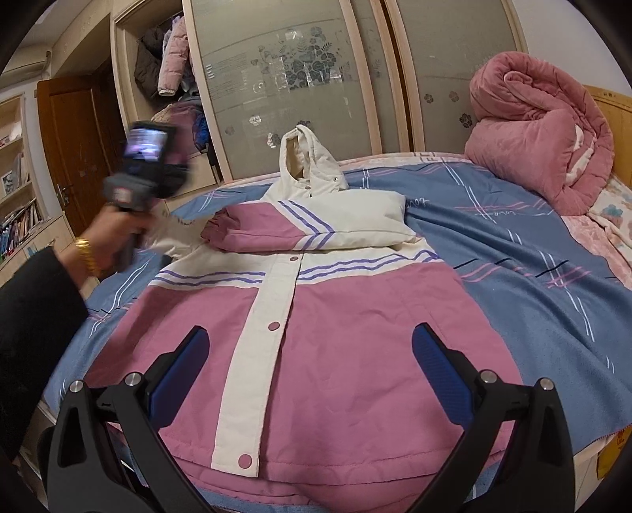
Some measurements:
Query: quick q: the bed at (513, 284) under 20 in from the cam?
Result: yep
Query: What's the depth of the spot at (108, 293) in this frame in inches?
Result: 18.0 in
Query: Can you tell how much farther the camera is from the spot at (373, 150) than from the spot at (408, 294) in inches?
Result: 31.4 in
Query: Answer this for the image: the spot at (395, 345) closer to the camera than the spot at (350, 431)?
Result: nope
Query: Which is farther from the spot the photo was taken from, the spot at (464, 398) or the spot at (391, 293)?
Result: the spot at (391, 293)
Query: I'm wondering how far the spot at (408, 294) is from the bed at (513, 284). Give it in inches.
Result: 6.8 in
